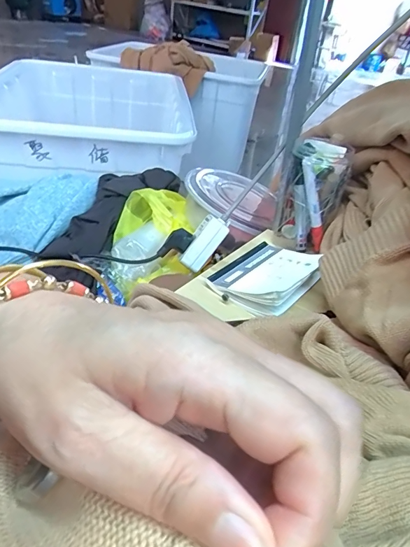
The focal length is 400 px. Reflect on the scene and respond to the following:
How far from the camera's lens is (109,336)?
0.114m

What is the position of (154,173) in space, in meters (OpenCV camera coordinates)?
(-0.109, -0.217, 0.874)

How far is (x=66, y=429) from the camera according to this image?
0.347 feet

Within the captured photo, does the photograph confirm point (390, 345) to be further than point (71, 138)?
No

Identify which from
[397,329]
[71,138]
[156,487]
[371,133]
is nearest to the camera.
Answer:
[156,487]

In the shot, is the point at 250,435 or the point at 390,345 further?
the point at 390,345

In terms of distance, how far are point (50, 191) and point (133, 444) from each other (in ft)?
2.344

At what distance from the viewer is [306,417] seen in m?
0.104

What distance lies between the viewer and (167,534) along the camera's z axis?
10.9 cm

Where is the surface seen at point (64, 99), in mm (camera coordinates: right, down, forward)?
(-620, -765, 1769)

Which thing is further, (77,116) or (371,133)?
(77,116)

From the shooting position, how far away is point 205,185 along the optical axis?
29.89 inches

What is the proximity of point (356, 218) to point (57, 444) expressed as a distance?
1.689 feet

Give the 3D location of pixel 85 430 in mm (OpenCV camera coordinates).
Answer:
(-32, 41, 106)

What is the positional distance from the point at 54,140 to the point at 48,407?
1.201 m

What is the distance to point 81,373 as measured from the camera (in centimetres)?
11.1

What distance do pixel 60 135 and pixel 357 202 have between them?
3.045 feet

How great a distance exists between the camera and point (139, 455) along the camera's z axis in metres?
0.106

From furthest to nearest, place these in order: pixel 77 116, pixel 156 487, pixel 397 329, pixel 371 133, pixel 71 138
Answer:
pixel 77 116
pixel 71 138
pixel 371 133
pixel 397 329
pixel 156 487

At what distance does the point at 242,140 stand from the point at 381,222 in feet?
6.463

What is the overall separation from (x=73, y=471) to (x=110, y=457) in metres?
0.011

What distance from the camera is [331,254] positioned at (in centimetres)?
46.8

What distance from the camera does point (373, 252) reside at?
402 millimetres
